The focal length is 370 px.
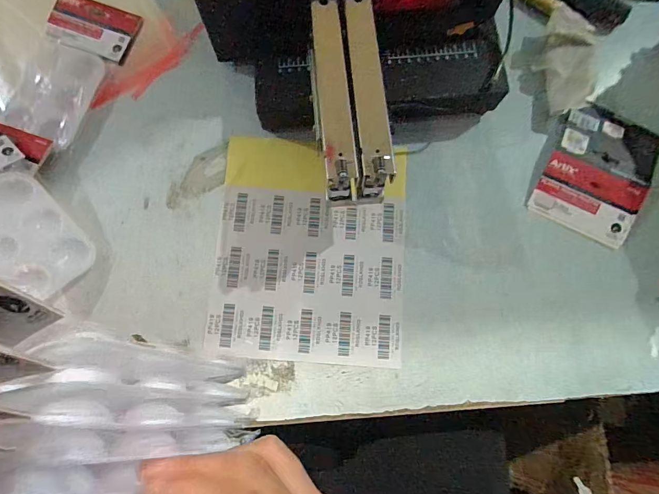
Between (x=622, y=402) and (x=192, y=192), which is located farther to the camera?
(x=622, y=402)

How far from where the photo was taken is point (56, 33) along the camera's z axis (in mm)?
414

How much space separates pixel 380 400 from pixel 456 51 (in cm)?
36.5

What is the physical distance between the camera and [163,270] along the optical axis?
380 mm

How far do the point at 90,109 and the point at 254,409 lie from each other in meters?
0.38

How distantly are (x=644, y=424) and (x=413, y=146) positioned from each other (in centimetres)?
64.7

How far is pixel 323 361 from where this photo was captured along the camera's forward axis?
1.208ft

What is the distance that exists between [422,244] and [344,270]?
88 mm

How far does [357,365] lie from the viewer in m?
0.37

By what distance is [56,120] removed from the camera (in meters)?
0.39

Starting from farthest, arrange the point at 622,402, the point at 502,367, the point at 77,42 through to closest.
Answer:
the point at 622,402 > the point at 77,42 > the point at 502,367

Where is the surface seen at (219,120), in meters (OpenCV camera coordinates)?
(-0.127, -0.144, 0.416)

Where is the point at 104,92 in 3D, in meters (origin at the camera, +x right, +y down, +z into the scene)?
(-0.258, -0.176, 0.410)

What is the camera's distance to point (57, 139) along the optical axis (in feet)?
1.28

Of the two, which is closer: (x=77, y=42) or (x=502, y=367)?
(x=502, y=367)

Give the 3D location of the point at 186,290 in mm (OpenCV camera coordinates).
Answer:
(-150, 45, 377)

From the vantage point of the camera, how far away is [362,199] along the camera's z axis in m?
0.34

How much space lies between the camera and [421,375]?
36.7cm

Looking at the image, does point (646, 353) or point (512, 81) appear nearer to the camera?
point (646, 353)

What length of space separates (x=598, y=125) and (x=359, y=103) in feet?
0.97

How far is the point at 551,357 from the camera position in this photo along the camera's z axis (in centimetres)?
37.9

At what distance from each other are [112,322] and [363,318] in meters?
0.26

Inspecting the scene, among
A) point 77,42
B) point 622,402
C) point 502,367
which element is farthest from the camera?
point 622,402
